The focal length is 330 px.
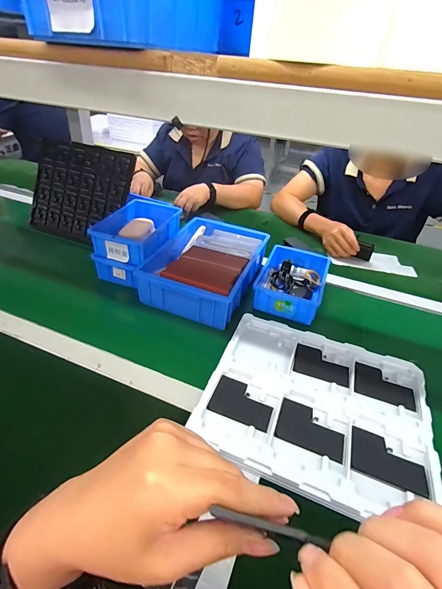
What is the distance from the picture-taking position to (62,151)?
0.845 meters

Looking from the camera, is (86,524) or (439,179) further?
(439,179)

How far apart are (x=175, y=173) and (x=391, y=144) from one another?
728 mm

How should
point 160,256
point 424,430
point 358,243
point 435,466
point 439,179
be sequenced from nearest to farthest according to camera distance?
point 435,466 < point 424,430 < point 160,256 < point 358,243 < point 439,179

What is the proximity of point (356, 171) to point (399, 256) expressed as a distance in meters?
0.311

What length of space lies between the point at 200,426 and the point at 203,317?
8.82 inches

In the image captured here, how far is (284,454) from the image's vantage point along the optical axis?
1.433 feet

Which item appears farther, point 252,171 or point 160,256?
point 252,171

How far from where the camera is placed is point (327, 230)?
2.905 feet

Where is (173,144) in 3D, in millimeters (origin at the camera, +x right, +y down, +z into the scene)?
(-182, -575, 1213)

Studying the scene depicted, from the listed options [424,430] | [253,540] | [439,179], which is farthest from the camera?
[439,179]

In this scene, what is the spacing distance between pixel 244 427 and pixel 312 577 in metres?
0.335

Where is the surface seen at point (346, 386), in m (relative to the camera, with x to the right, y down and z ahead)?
(0.202, 0.148, 0.540)

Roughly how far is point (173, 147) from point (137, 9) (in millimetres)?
1023

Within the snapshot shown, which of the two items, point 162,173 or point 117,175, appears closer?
point 117,175

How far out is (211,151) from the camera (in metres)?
1.179

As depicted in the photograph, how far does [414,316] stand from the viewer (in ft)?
3.327

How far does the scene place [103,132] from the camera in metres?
1.846

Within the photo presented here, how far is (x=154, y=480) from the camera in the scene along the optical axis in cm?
16.2

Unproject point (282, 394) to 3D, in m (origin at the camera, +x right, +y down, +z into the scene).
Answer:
(0.093, 0.153, 0.512)

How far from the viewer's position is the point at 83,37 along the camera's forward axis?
0.903ft

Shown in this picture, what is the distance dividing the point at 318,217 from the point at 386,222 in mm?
291

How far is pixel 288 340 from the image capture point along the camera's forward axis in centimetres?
61.2
